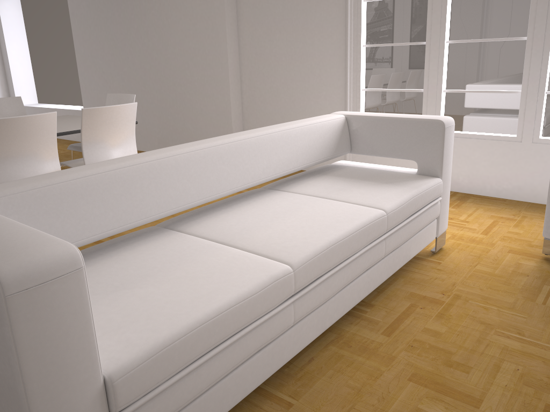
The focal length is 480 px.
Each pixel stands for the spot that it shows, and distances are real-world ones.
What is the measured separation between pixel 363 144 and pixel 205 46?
314 cm

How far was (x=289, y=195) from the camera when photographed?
2526mm

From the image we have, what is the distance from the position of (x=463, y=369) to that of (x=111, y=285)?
1402 mm

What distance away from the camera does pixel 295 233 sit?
6.50 ft

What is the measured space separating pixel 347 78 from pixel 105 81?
3.98 m

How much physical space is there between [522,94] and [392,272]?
7.36 feet

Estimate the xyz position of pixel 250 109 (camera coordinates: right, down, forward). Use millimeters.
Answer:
(-287, -1015, 5589)

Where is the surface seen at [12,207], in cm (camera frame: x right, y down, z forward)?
(-85, 4, 154)

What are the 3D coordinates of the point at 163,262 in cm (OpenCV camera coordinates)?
(-41, 24, 175)

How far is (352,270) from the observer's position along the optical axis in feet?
6.83

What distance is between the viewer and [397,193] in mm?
2499

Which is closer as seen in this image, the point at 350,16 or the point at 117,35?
the point at 350,16

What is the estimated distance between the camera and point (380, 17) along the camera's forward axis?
4.40 m

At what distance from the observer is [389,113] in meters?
3.05

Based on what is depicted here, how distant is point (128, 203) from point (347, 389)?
43.8 inches

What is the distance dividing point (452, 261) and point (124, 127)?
8.52 ft

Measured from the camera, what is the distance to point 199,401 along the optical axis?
4.72ft

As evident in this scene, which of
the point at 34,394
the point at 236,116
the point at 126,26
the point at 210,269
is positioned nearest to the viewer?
the point at 34,394

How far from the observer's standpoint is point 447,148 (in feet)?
9.27

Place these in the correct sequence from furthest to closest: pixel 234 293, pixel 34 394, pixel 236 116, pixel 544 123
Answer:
pixel 236 116 → pixel 544 123 → pixel 234 293 → pixel 34 394

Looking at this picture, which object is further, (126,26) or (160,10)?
(126,26)

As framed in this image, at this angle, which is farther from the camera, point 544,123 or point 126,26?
point 126,26

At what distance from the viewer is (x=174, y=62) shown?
5938 mm
